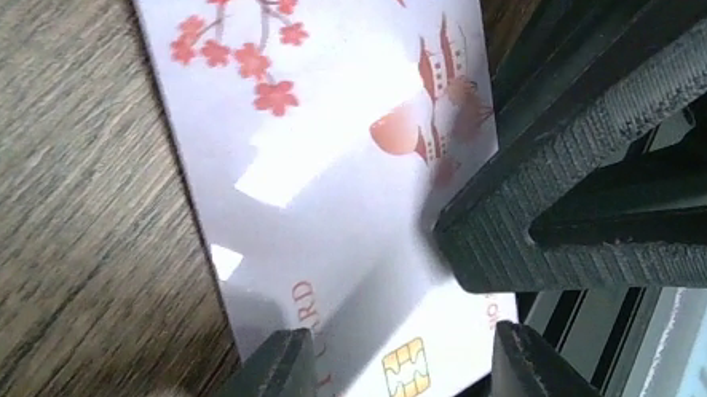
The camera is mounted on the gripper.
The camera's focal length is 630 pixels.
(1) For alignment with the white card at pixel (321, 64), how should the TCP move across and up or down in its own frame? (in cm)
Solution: Go 1.2 cm left and 4.2 cm up.
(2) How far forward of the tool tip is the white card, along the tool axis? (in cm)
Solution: The white card: 1.8 cm.
